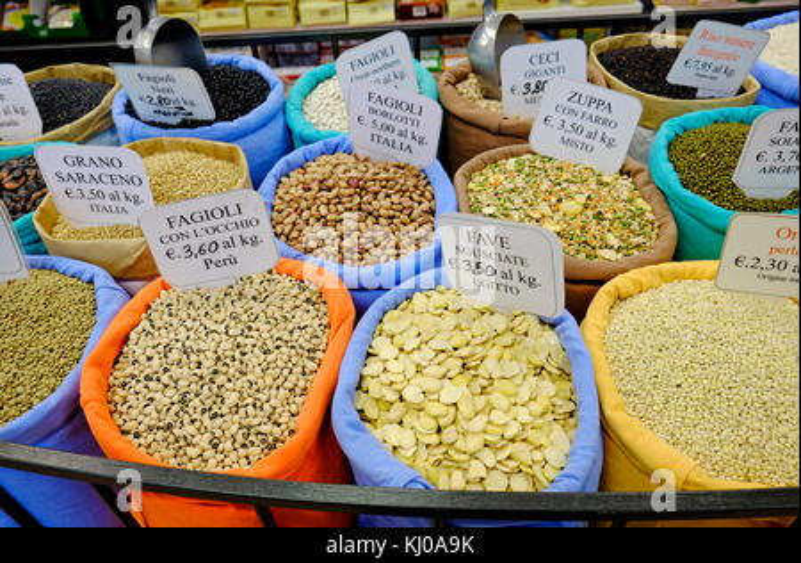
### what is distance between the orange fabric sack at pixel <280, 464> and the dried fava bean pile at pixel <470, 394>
Approximately 19.1 centimetres

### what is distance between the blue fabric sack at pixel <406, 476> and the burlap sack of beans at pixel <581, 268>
Approximately 32.9 centimetres

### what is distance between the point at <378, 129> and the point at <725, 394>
Approximately 52.4 centimetres

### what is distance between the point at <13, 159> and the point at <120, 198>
Approximately 27.0 centimetres

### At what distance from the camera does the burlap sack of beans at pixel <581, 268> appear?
Approximately 86.7 centimetres

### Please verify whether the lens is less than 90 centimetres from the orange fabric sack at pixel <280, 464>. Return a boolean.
True

